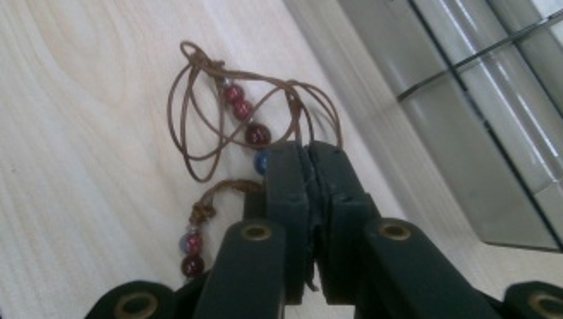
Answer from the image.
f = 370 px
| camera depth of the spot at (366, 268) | 69 mm |
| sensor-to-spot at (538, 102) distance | 164 mm |
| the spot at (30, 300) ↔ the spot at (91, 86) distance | 77 mm |
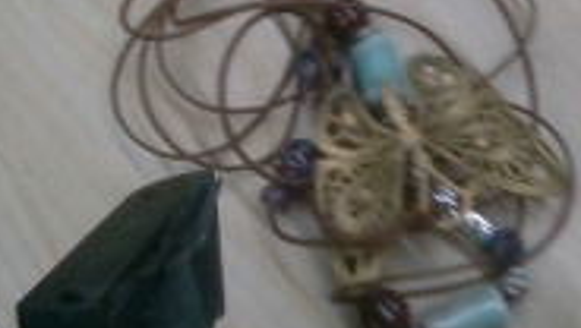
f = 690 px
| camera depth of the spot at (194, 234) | 87 mm |
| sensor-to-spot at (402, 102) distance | 136 mm |
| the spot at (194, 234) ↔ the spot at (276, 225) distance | 53 mm |
